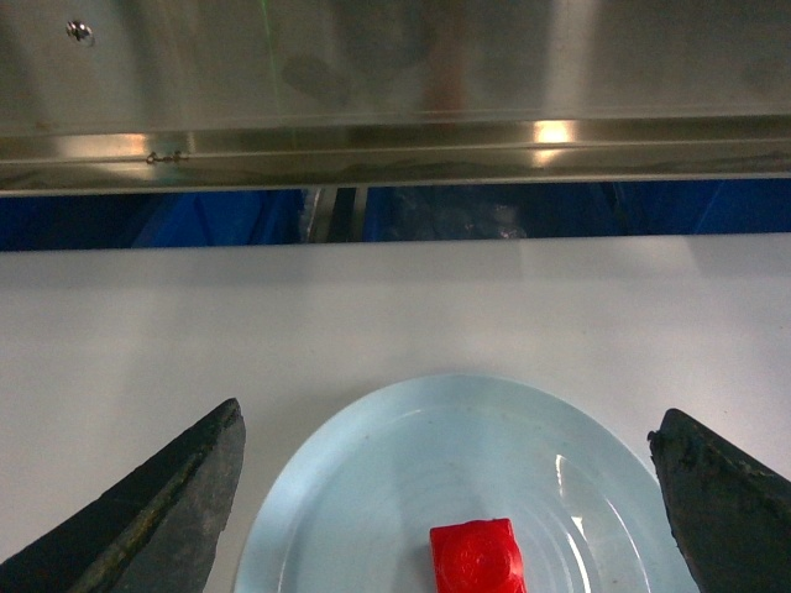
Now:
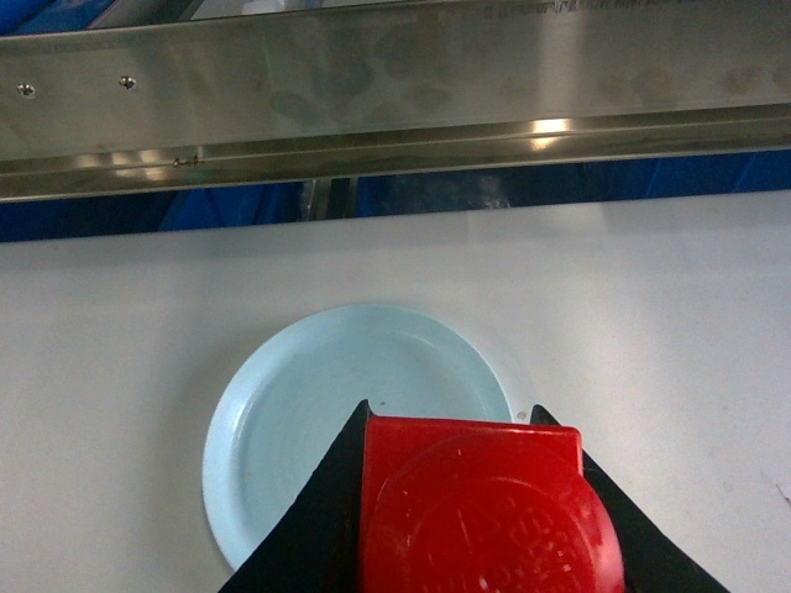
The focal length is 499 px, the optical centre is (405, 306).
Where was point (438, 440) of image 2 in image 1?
on the gripper
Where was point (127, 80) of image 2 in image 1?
[79, 28]
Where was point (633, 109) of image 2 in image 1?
[782, 107]
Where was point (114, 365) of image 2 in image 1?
[49, 424]
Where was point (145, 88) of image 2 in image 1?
[104, 41]
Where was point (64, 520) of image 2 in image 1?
out of view
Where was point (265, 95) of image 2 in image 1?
[276, 61]
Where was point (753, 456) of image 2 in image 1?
out of view
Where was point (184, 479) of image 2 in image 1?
out of view
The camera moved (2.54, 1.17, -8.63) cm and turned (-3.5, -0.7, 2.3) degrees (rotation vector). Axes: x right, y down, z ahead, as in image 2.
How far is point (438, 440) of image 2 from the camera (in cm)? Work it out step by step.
Same point in image 1: it moves with the camera, so can't triangulate
Estimated depth ≈ 7.2 cm
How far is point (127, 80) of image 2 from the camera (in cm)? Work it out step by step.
Same point in image 1: (79, 28)
Lens distortion: small
Without the rotation = (79, 28) rotated by (3.5, 0.7, -2.3) degrees = (64, 3)
Parallax in y = 3 - 80 = -77 px
Pixels from centre = 3 - 306 = -303 px
Depth = (focal length · move down - pixels from centre · move ahead) / parallax = (499 · 1.17 - (-303) · (-8.63)) / (-77) = (583.83 - 2614.89) / (-77) = -2031.06 / (-77) = 26.4 cm
